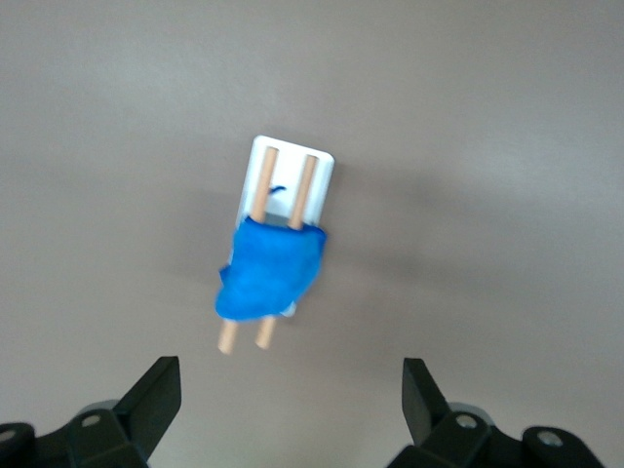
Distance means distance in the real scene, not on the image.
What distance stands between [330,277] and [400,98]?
0.857 ft

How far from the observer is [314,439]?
62.6 cm

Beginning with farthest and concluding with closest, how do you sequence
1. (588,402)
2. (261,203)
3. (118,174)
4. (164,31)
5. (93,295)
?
(588,402)
(93,295)
(118,174)
(164,31)
(261,203)

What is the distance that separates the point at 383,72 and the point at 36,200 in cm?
50.1

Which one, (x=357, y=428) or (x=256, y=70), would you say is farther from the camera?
(x=357, y=428)

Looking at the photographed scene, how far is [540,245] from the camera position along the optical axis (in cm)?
54.0

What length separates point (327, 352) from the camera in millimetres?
583

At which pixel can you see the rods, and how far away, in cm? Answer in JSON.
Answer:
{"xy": [305, 190], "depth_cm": 41.1}

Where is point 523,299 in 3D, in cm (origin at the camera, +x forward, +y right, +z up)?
(56.2, 31.1, -9.2)

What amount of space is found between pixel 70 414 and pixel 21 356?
0.122m

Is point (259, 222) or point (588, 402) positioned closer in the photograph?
point (259, 222)

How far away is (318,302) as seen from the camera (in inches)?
22.10

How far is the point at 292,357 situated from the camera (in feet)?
1.921

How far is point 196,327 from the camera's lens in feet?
1.874

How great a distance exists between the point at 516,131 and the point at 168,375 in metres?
0.520

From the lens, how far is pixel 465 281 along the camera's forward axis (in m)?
0.554

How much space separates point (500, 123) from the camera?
496 mm

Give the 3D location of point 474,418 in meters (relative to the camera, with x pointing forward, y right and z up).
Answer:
(0.105, 0.044, -0.050)
